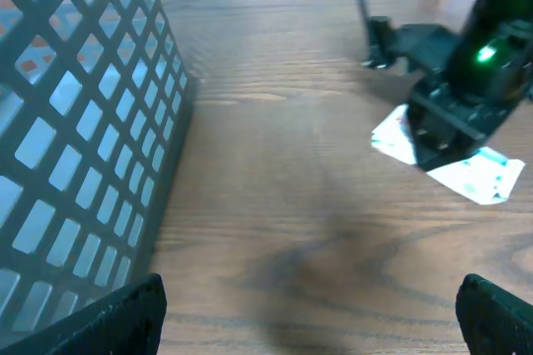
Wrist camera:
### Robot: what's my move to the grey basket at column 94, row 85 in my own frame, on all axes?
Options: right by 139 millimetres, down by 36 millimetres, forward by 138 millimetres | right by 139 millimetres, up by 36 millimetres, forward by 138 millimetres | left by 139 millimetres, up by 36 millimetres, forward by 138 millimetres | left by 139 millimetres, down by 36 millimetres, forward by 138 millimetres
left by 139 millimetres, up by 36 millimetres, forward by 138 millimetres

